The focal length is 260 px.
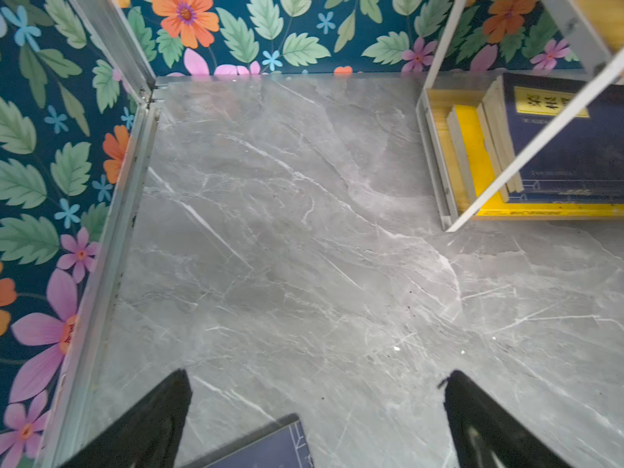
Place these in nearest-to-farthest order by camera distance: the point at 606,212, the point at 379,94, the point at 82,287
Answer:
the point at 606,212, the point at 82,287, the point at 379,94

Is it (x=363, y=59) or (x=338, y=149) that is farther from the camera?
(x=363, y=59)

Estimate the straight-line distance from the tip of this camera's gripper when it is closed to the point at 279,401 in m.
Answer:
0.189

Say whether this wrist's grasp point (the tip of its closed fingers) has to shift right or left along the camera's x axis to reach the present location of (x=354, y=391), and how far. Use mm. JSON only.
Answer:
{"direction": "right", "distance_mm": 38}

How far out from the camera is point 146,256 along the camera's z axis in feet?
1.031

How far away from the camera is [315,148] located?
376 mm

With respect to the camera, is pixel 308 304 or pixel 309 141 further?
pixel 309 141

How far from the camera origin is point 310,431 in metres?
0.242

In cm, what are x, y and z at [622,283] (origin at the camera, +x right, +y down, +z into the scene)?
(37.2, 5.5, 29.9)

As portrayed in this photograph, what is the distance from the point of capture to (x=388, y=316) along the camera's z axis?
0.282m

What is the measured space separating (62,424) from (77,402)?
25 mm

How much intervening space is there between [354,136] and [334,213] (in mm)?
128

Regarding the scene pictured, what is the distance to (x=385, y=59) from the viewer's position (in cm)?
44.1

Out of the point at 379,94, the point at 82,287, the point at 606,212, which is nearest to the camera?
the point at 606,212

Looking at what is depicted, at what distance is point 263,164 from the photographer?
365 mm

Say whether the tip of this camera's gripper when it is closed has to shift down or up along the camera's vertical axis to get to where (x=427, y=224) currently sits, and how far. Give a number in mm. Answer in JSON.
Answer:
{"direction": "up", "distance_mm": 62}

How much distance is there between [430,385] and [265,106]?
0.408 metres

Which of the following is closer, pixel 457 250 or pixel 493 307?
pixel 493 307

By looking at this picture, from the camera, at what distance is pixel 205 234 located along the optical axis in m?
0.323

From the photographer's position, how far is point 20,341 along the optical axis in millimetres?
276

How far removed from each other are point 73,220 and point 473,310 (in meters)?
0.491

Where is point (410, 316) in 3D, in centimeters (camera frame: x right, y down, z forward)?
(10.8, 8.5, 28.2)

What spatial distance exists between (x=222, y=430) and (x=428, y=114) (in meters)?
0.425

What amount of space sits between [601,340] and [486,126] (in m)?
0.255

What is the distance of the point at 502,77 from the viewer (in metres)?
0.283

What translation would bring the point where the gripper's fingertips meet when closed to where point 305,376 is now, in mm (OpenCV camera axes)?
(-10, 81, 165)

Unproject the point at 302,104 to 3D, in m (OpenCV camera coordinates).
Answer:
(-0.015, -0.190, 0.413)
